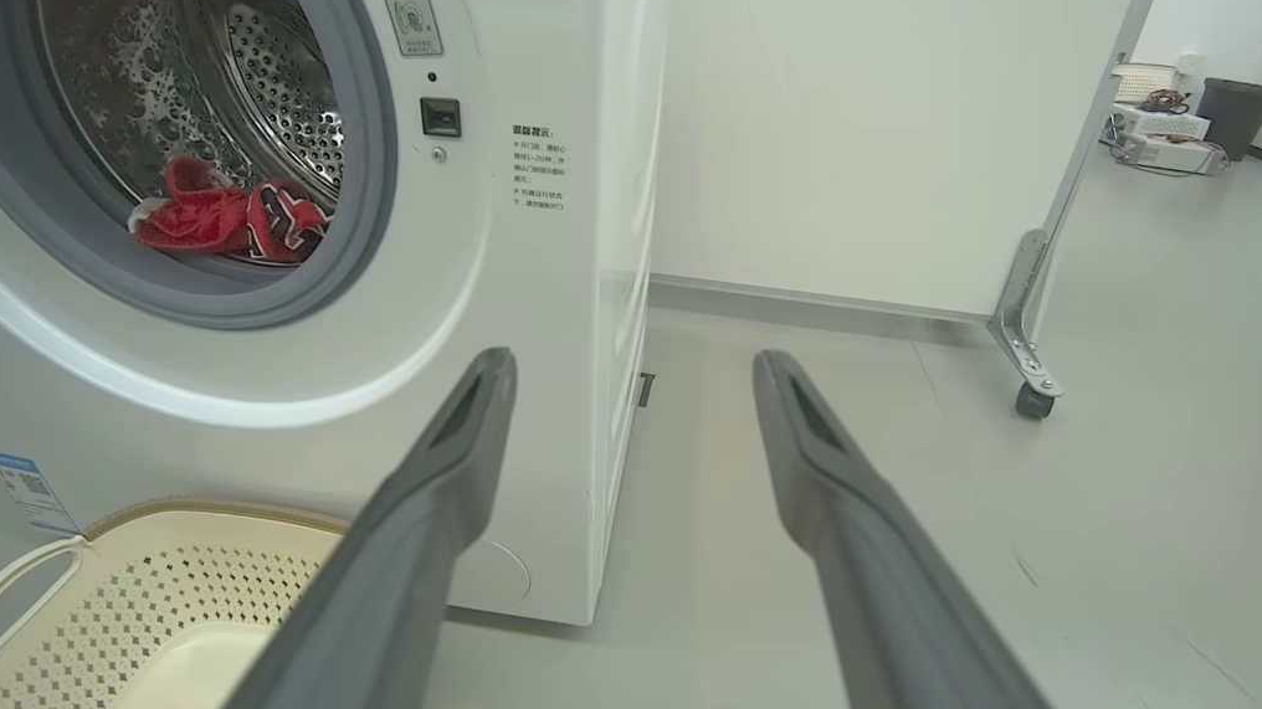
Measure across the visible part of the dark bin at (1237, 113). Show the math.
Real span ≈ 23.2 cm
Opposite edges: (1204, 93), (1260, 128)
Span in the image = √((1260 - 1204)² + (128 - 93)²) = 66 px
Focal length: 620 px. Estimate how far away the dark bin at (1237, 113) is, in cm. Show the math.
Depth = focal length · real span / span in the image = 620 · 23.2 / 66 = 217.9 cm
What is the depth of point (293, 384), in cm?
44.5
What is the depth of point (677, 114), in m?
0.873
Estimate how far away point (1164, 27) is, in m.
2.317
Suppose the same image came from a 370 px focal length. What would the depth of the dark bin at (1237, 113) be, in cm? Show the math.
Depth = focal length · real span / span in the image = 370 · 23.2 / 66 = 130.1 cm
